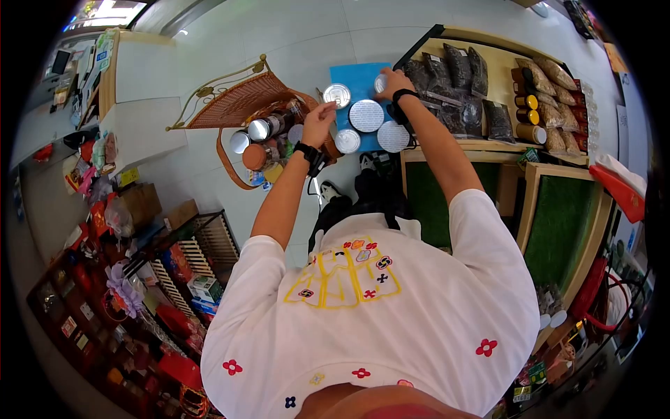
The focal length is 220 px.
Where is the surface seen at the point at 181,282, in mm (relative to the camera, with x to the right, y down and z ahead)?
(-1330, 540, 1465)

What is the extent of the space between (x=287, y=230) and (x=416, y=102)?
0.42 m

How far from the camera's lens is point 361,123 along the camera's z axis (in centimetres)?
55.7

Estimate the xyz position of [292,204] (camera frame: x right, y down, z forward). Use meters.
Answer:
(-0.094, -0.034, 0.466)

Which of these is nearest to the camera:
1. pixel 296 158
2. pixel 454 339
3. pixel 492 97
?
pixel 454 339

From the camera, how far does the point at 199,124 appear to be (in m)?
0.68

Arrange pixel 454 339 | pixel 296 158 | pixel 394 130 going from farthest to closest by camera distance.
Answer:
pixel 394 130 > pixel 296 158 > pixel 454 339

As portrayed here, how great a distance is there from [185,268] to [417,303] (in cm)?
192.2

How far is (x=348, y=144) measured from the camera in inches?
27.65

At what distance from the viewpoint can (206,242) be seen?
193.2 centimetres

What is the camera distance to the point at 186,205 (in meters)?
1.66

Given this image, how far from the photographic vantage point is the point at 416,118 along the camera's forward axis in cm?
42.3

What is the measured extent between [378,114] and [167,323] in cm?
250.0

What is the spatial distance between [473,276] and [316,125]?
1.530 feet

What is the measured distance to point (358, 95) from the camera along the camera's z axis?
2.322 feet

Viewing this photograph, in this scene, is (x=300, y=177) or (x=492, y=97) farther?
(x=492, y=97)

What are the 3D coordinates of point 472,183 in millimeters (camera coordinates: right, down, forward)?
(243, -64, 319)

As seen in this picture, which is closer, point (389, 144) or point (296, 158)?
point (296, 158)

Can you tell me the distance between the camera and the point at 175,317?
4.885 ft

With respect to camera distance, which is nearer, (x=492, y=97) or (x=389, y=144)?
(x=389, y=144)

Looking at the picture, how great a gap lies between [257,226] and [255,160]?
0.39 meters

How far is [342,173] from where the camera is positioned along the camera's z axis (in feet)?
5.01

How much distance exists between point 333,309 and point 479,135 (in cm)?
95.4
